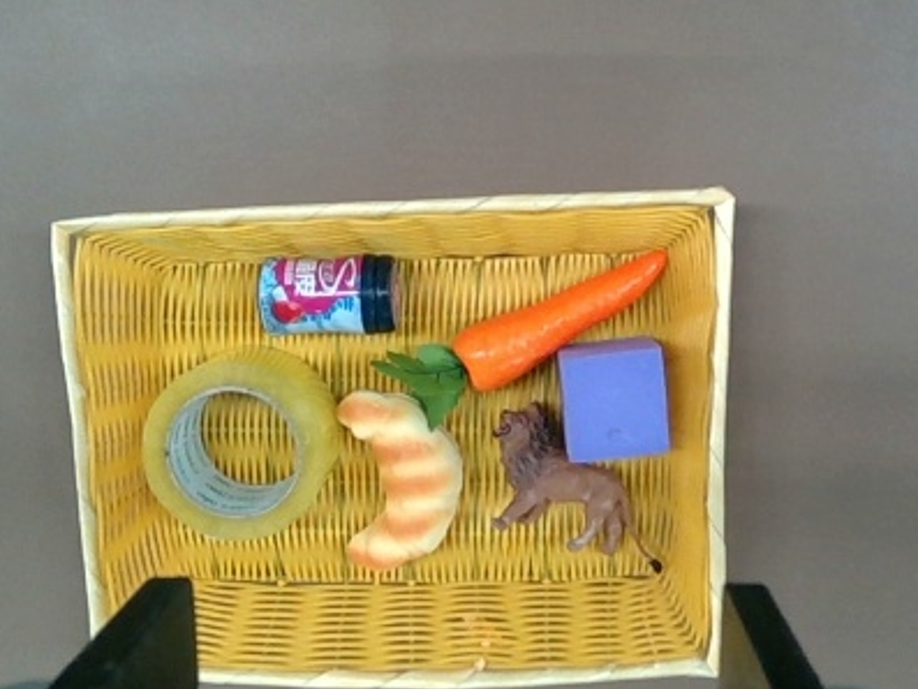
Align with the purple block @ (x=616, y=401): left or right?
Going by the photo, right.

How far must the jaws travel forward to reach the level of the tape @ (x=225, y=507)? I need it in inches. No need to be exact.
Around 15 inches to go.

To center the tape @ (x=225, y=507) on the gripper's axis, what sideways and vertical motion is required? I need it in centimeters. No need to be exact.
To center the tape @ (x=225, y=507) on the tool axis, the gripper moves 17 centimeters to the left and 12 centimeters down.

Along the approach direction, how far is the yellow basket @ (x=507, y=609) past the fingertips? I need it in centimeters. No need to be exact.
39 centimeters in the pointing direction.

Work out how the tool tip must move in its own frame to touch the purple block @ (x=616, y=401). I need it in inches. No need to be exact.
Move the gripper 3 inches to the right, 2 inches down and 14 inches forward.

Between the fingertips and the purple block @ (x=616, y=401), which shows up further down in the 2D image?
In the 2D image, the fingertips appear further down.

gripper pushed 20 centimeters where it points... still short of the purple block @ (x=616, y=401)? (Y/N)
Y

